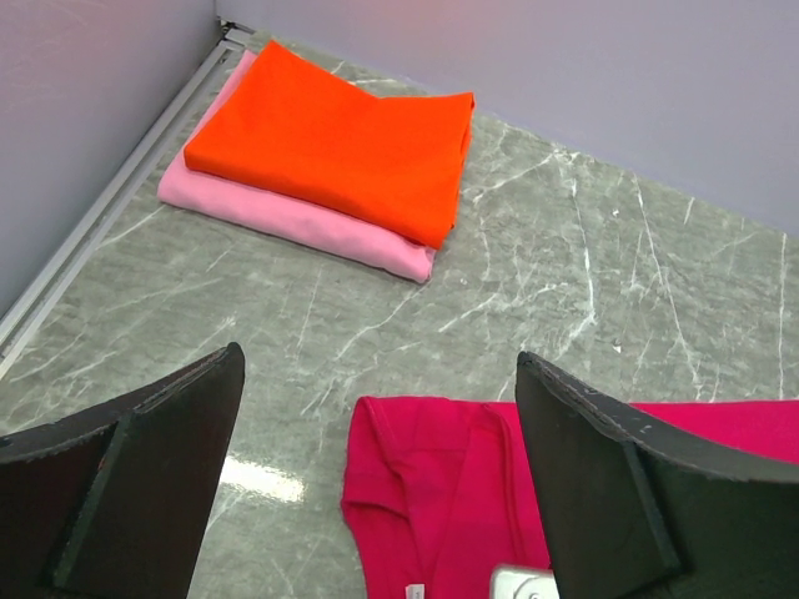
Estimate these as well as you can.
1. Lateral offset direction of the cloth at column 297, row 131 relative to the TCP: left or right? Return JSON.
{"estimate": "left"}
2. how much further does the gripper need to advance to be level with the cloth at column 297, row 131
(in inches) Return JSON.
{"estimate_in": 14.1}
